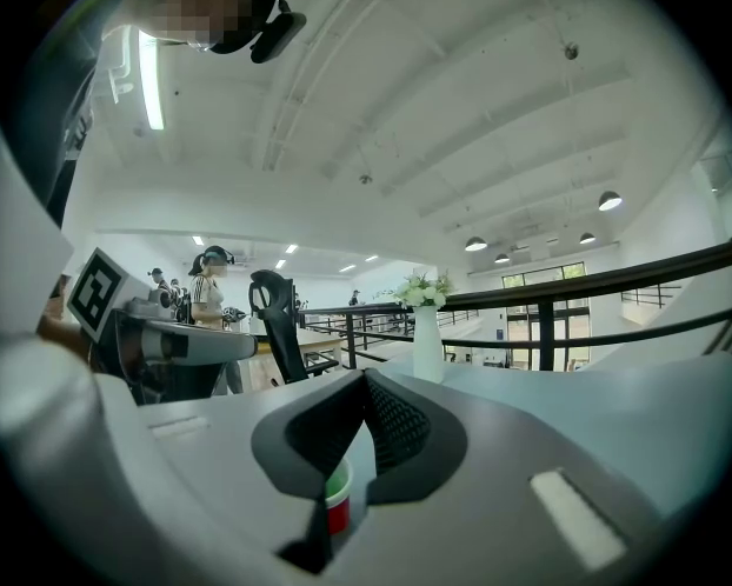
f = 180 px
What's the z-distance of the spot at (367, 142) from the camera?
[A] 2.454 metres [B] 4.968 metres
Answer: [A] 2.454 metres
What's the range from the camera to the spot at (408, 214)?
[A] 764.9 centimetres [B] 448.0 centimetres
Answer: [B] 448.0 centimetres
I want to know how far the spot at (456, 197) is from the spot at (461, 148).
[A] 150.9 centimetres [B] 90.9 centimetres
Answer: [A] 150.9 centimetres
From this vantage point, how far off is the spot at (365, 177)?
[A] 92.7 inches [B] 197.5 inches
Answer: [A] 92.7 inches
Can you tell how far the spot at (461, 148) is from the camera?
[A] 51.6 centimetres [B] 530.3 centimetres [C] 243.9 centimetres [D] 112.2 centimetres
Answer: [C] 243.9 centimetres
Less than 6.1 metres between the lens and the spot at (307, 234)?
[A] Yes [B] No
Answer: [A] Yes
